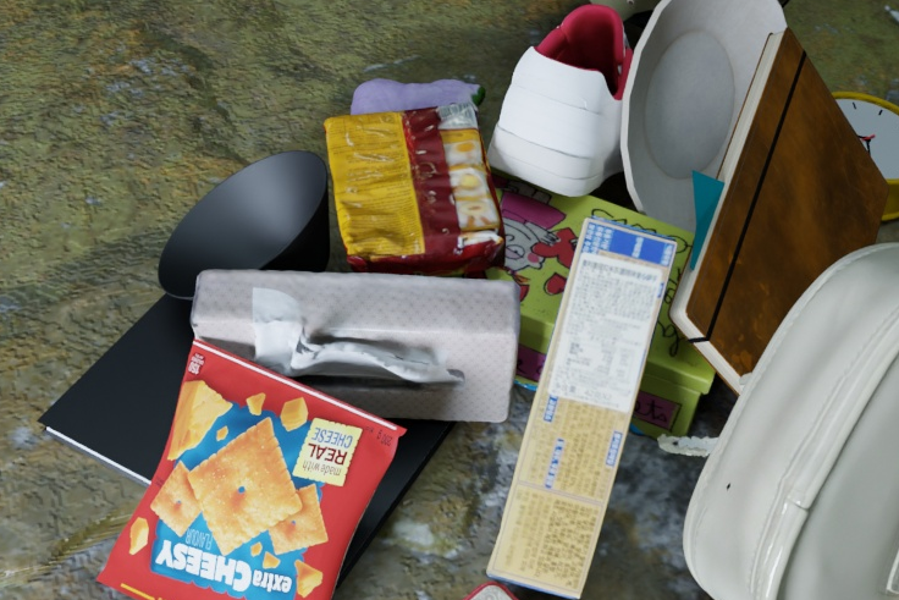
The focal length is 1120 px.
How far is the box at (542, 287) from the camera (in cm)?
73.0
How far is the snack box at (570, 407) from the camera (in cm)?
63.2
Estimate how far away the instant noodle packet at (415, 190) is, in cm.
68.8
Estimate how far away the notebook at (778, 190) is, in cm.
71.3
